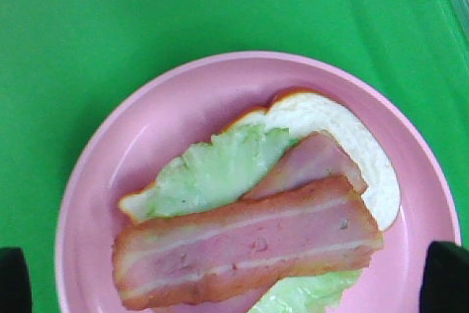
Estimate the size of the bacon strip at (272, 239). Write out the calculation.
True size ~ 13.4 cm
Endpoints: (115, 276), (371, 216)
Size in pixels = sqrt((371 - 115)**2 + (276 - 216)**2) = 263 px
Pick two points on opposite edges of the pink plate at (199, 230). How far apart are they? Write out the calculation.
True size ~ 20.8 cm
Endpoints: (57, 230), (458, 230)
Size in pixels = 458 - 57 = 401 px
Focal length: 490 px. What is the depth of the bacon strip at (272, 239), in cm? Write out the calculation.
Distance from the camera = focal length * true size / size in pixels = 490 * 13.4 / 263 = 25.0 cm
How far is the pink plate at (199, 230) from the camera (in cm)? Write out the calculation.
Distance from the camera = focal length * true size / size in pixels = 490 * 20.8 / 401 = 25.4 cm
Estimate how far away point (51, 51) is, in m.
0.27
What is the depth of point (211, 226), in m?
0.25
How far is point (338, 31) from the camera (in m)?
0.30
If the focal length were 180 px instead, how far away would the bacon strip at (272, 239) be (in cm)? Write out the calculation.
Distance from the camera = focal length * true size / size in pixels = 180 * 13.4 / 263 = 9.2 cm
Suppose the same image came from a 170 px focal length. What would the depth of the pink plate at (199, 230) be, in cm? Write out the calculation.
Distance from the camera = focal length * true size / size in pixels = 170 * 20.8 / 401 = 8.8 cm
